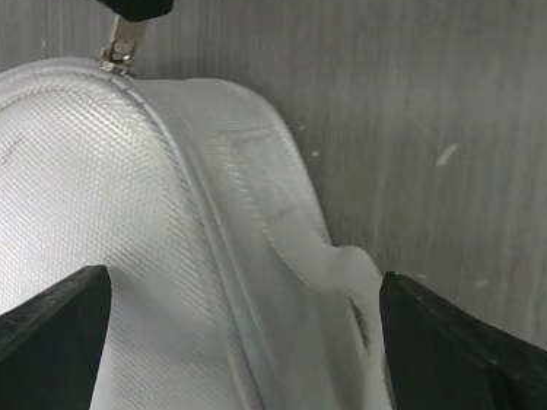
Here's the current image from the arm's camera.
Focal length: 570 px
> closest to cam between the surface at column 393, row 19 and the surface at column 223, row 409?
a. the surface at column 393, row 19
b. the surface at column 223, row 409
b. the surface at column 223, row 409
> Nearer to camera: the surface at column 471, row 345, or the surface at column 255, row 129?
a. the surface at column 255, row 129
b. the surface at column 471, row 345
b. the surface at column 471, row 345
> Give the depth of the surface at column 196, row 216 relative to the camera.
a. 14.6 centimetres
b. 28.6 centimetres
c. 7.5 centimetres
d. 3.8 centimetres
a. 14.6 centimetres
